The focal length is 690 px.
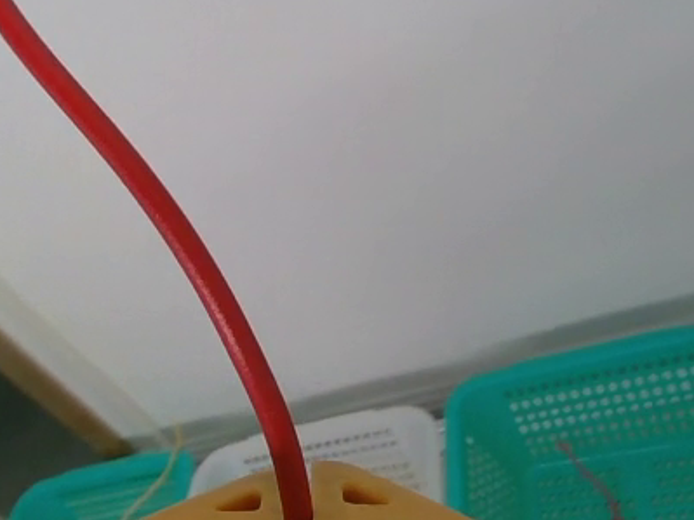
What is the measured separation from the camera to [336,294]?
695 millimetres

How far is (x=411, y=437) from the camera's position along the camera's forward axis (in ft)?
2.087

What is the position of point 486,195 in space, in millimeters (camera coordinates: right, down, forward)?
(118, -55, 595)

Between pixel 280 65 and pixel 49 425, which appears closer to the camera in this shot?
pixel 280 65

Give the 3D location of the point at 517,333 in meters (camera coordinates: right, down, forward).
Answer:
(0.173, 0.074, 0.713)

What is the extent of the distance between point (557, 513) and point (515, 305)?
0.193m

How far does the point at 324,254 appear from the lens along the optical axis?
0.658 metres

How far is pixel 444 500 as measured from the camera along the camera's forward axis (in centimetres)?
55.9

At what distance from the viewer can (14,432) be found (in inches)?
104.58

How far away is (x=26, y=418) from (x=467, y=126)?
8.678 feet

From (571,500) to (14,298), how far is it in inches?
24.20

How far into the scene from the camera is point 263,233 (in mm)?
647

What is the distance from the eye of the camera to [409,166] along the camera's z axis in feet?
1.902

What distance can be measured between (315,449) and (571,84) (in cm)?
40.2

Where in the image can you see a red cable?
(148, 195)

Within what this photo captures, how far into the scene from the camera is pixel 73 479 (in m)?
0.787

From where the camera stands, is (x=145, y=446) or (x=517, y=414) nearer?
(x=517, y=414)

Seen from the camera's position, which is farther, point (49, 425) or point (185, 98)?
point (49, 425)
